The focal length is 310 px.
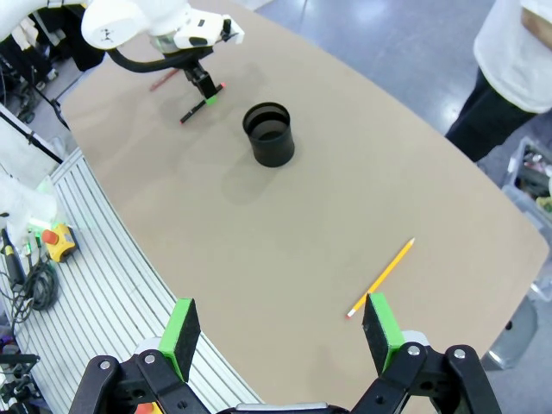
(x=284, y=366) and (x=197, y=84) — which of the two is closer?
(x=284, y=366)

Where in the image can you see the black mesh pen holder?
[269, 133]

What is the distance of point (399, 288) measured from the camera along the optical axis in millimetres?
499

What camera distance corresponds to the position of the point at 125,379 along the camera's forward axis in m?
0.09

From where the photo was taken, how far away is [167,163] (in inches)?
24.82

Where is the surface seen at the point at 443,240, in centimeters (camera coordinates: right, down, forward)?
(30.4, 4.8, 51.3)

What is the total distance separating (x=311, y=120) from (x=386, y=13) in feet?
7.03

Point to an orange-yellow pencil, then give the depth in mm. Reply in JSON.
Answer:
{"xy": [379, 278], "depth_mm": 505}

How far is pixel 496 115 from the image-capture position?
2.573ft

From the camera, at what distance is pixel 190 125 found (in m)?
0.66

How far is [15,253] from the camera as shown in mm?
763

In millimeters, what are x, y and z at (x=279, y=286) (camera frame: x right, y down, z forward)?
(6, 125, 526)

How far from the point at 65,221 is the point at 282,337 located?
718 millimetres

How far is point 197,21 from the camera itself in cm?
44.6

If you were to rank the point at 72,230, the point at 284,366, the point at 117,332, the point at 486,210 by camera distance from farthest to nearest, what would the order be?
1. the point at 72,230
2. the point at 117,332
3. the point at 486,210
4. the point at 284,366

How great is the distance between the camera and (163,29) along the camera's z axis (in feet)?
1.38

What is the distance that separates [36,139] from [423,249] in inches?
49.66

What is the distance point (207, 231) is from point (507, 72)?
2.836 ft

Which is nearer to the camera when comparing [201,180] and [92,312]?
[201,180]
